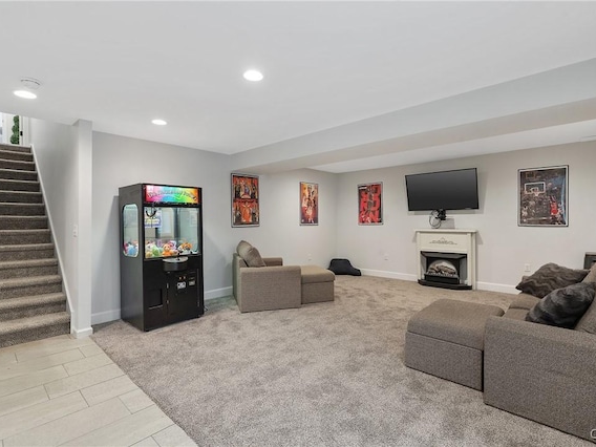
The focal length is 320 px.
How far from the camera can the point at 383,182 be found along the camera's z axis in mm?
6780

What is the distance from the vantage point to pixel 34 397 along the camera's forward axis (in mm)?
2325

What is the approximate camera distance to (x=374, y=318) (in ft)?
13.1

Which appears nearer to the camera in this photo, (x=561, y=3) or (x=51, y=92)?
(x=561, y=3)

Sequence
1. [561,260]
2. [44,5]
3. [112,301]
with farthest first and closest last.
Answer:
[561,260] > [112,301] > [44,5]

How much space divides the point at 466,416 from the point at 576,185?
443cm

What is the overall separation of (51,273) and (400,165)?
6055mm

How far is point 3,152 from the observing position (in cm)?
517

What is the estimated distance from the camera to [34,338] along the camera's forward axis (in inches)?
133

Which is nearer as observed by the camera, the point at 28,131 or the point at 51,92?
the point at 51,92

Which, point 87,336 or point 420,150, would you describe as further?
point 420,150

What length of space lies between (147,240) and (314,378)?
2.45 m

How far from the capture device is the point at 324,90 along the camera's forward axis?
2733mm

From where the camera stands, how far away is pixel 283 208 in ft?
20.6

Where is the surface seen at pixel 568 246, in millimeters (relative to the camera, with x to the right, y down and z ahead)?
(4060, 339, 4777)

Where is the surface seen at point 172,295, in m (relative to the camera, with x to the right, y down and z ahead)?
(-1.52, 0.87, 3.83)

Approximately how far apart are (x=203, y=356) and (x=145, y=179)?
2.60 metres

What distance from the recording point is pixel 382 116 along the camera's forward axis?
3.36 metres

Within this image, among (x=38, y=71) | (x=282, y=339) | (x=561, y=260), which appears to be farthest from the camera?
(x=561, y=260)

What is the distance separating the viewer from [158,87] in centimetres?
263

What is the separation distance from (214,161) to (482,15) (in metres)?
4.12

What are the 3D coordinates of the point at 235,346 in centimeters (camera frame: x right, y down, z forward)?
(-63, 124, 317)

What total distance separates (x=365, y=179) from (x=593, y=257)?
4003 millimetres
